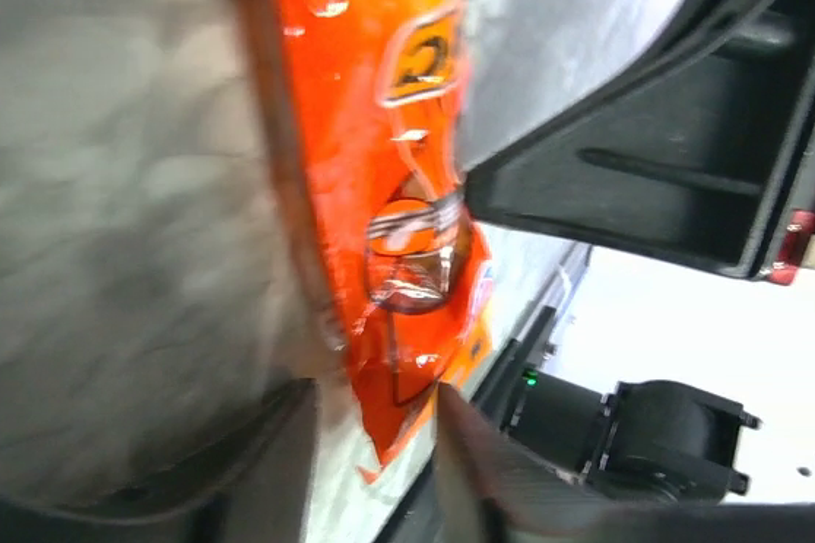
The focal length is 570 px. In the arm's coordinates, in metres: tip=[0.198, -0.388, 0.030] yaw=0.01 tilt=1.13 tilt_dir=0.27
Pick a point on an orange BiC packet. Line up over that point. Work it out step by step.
Orange BiC packet: pixel (374, 40)
Spot straight below the gripper: (318, 372)
Error right in the picture ≈ -0.001 m
Error up in the picture ≈ 0.084 m
Picture right, in the arm's axes = (cos(yaw), sin(yaw)) = (cos(0.01), sin(0.01)) = (1.000, 0.010)
Picture up, in the arm's axes = (-sin(yaw), cos(yaw)) = (-0.010, 1.000)
Move = error right × picture right + error up × picture up = -0.001 × (1.000, 0.010) + 0.084 × (-0.010, 1.000) = (-0.002, 0.084) m
Target = tip + move = (0.198, -0.388) + (-0.002, 0.084) = (0.196, -0.304) m
Distance to move = √((-0.002)² + 0.084²) = 0.084 m
Lined up before the move (within 0.02 m)? 0.084 ≥ 0.02, so no
